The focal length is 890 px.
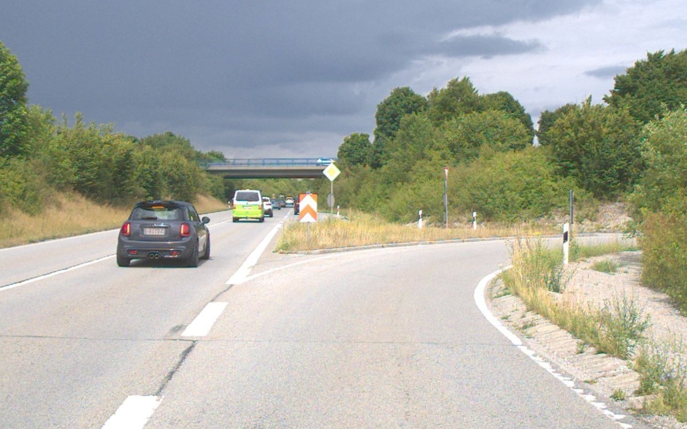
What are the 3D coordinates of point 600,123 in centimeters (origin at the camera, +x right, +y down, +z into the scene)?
(1429, -484, 4925)

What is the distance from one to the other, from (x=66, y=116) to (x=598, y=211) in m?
35.0

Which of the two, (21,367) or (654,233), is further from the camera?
(654,233)

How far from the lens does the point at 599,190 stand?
48845mm

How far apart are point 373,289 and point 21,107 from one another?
112ft

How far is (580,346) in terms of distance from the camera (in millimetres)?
9011

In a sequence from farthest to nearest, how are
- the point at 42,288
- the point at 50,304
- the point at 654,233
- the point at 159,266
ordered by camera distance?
the point at 159,266, the point at 654,233, the point at 42,288, the point at 50,304

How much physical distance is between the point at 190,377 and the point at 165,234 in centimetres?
1103

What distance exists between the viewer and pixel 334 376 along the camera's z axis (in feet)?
25.2

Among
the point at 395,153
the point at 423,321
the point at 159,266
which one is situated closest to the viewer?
the point at 423,321

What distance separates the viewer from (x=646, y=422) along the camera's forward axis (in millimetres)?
6128

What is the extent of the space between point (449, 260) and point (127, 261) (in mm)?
7961

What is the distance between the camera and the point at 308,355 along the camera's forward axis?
8.60 meters

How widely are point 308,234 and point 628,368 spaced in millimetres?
21897

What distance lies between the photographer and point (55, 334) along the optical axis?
977cm

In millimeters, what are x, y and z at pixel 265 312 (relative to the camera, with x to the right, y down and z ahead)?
(-1036, 1245, 11847)

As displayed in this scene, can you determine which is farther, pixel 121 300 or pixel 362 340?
pixel 121 300

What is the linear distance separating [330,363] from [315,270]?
34.9ft

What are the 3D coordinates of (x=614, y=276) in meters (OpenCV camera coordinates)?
(6.12, 1.33, 20.09)

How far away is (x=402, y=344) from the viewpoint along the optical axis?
9294mm

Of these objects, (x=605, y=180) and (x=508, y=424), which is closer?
(x=508, y=424)

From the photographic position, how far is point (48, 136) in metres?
53.5

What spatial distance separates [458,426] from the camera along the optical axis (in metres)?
5.96
